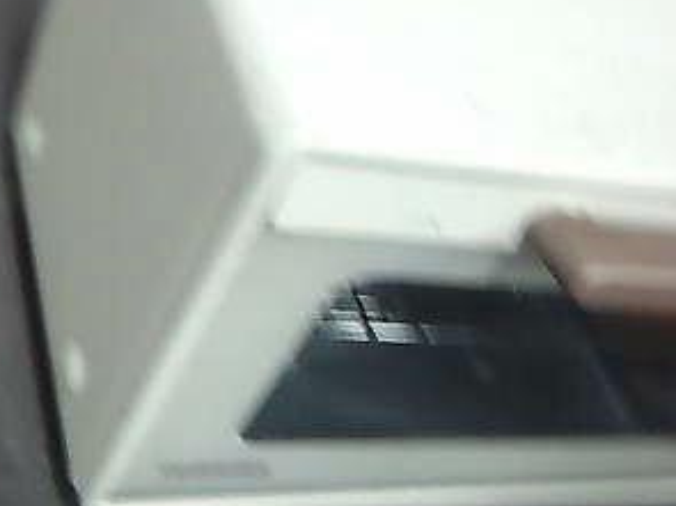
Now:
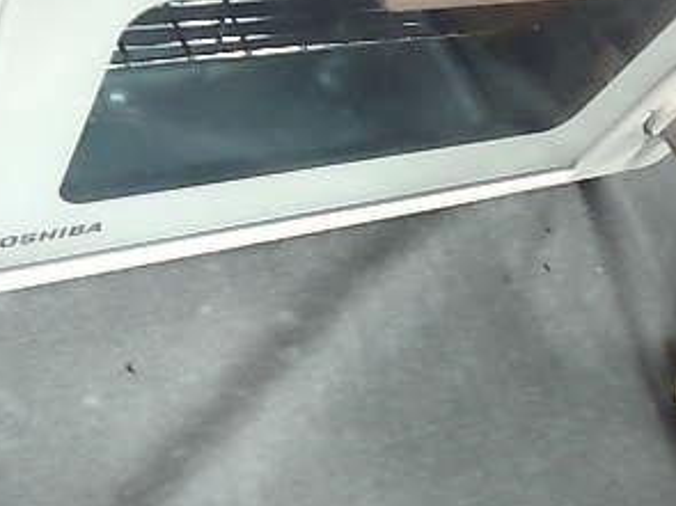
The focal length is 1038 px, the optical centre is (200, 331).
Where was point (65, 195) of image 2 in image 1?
[242, 436]
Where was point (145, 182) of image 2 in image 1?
[315, 433]
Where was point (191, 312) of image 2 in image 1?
out of view
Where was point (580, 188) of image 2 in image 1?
out of view
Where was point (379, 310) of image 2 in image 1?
out of view
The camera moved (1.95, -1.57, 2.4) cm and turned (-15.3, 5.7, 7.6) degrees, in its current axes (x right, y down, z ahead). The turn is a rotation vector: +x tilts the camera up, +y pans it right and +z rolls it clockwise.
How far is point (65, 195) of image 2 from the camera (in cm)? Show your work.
Match in image 1: (242, 436)
Lens distortion: small
Corrected for the turn = (242, 436) rotated by (15.3, -5.7, -7.6) degrees = (133, 158)
Shift in x = 133 − 65 = 68 px
Pixels from centre = 133 − 200 = -67 px
Depth = (focal length × move right − pixels from centre × move ahead) / shift = (1038 × 1.95 − (-67) × 2.4) / 68 = (2024.1 − (-160.8)) / 68 = 2184.9 / 68 = 32.1 cm
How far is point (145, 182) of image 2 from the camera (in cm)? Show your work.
Match in image 1: (315, 433)
Lens distortion: small
Corrected for the turn = (315, 433) rotated by (15.3, -5.7, -7.6) degrees = (206, 145)
Shift in x = 206 − 145 = 61 px
Pixels from centre = 206 − 200 = 6 px
Depth = (focal length × move right − pixels from centre × move ahead) / shift = (1038 × 1.95 − 6 × 2.4) / 61 = (2024.1 − 14.4) / 61 = 2009.7 / 61 = 32.9 cm
